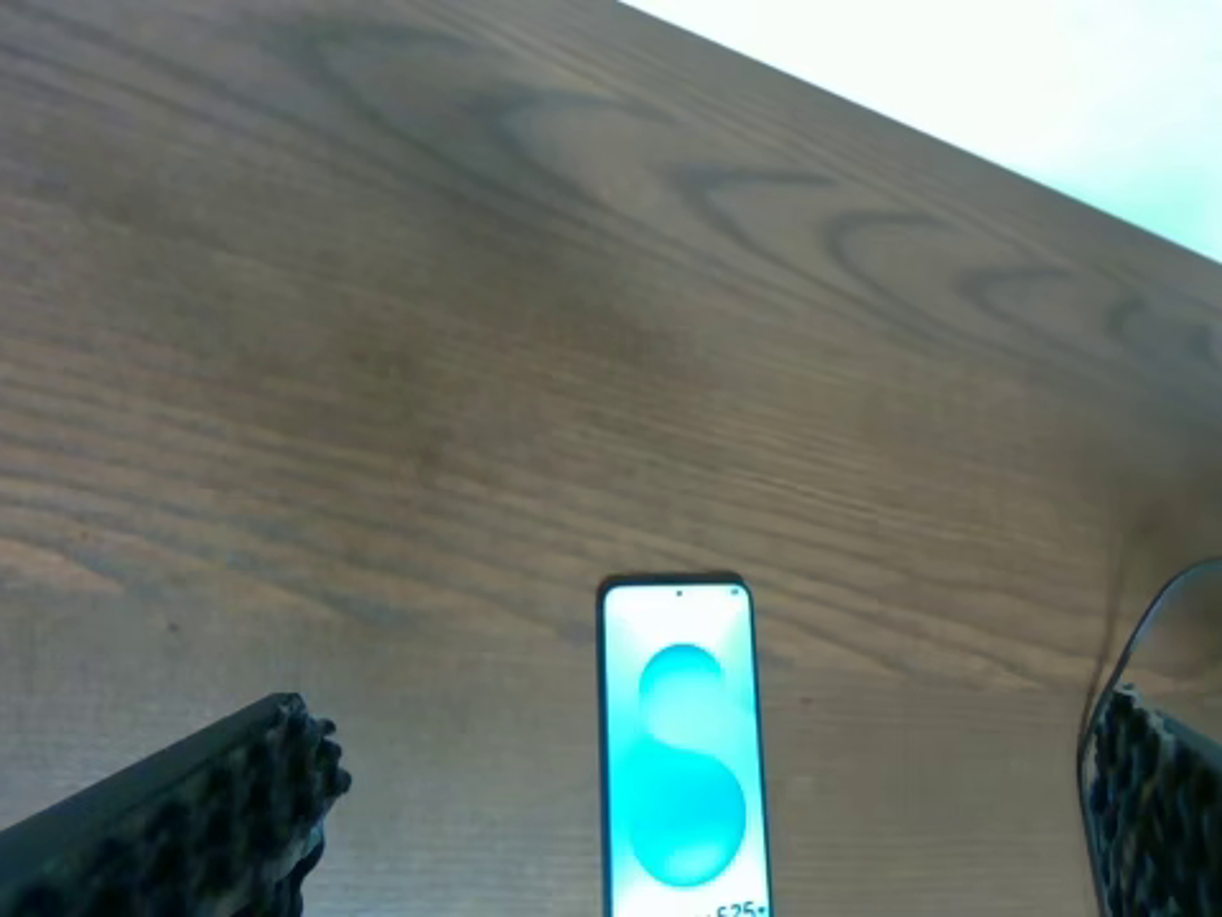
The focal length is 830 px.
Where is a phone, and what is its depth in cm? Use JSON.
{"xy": [678, 676], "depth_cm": 36.9}
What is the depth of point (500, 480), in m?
0.363
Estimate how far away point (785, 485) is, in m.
0.429
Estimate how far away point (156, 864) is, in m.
0.072
